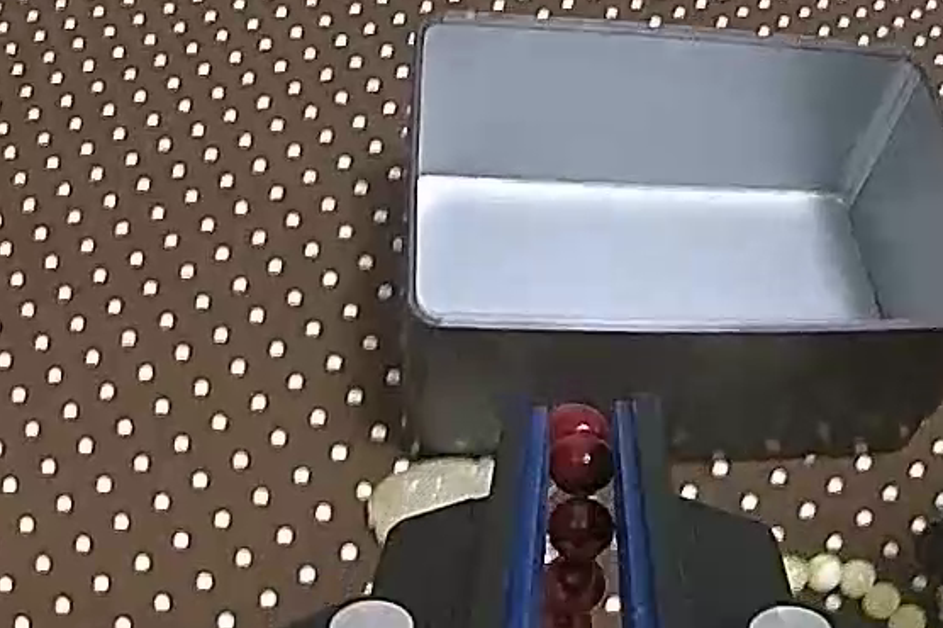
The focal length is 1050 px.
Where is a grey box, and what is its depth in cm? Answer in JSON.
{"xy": [748, 233], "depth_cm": 31.9}
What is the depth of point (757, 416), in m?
0.26
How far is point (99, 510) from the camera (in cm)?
23.5
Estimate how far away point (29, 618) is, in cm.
21.2
